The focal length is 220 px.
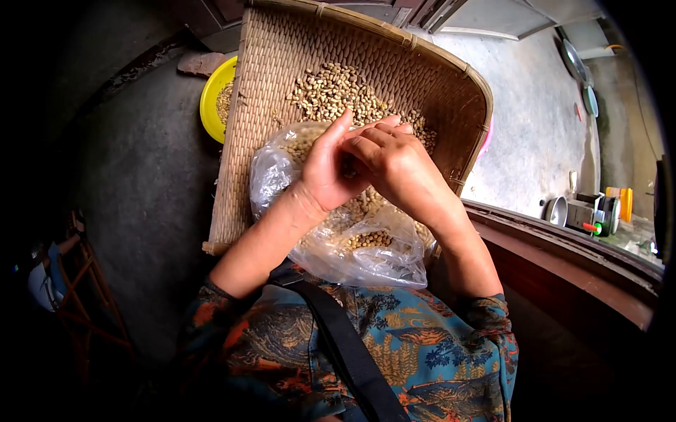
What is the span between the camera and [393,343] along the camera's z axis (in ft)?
0.59

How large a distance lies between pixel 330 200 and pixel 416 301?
0.16 meters

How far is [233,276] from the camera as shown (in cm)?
25.2

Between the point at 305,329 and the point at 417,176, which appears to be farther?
the point at 417,176

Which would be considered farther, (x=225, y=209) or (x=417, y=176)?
(x=225, y=209)

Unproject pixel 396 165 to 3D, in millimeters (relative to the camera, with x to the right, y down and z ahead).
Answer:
(52, -41, 191)

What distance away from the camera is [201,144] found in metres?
0.77

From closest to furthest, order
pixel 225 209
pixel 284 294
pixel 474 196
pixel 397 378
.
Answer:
pixel 397 378, pixel 284 294, pixel 225 209, pixel 474 196

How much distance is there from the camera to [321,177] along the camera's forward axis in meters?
0.24

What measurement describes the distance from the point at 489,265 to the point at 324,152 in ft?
0.89

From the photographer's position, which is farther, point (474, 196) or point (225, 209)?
point (474, 196)

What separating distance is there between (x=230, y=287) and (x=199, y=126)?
813mm

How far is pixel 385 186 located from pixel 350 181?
6.9 centimetres

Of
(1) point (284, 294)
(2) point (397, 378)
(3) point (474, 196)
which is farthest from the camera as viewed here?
(3) point (474, 196)

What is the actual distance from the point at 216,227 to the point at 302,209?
19.8 centimetres

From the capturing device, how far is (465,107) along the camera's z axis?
293 millimetres

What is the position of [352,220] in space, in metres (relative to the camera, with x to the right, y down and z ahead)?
(0.019, 0.015, 0.327)

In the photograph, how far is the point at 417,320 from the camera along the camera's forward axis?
19.0cm

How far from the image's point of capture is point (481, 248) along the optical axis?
24.1 centimetres

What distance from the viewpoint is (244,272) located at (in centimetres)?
25.6

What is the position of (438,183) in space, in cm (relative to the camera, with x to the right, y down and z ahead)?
(10.3, -2.9, 21.1)

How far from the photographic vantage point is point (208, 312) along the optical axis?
214 mm

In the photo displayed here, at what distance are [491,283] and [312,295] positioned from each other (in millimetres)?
251
